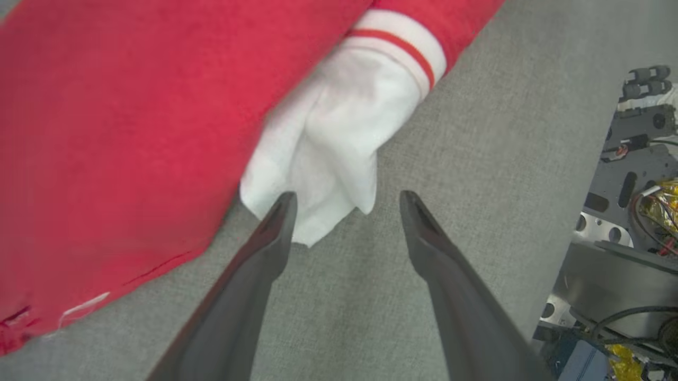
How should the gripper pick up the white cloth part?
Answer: Pinch a loose fold gently
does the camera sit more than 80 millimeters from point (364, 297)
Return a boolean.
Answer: true
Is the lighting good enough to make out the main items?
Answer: Yes, the scene is evenly lit and the main items are easy to make out.
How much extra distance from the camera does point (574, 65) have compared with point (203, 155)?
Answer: 66 millimeters
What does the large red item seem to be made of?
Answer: Soft fabric
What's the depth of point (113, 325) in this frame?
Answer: 128 millimeters
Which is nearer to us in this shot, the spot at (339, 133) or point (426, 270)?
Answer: point (426, 270)
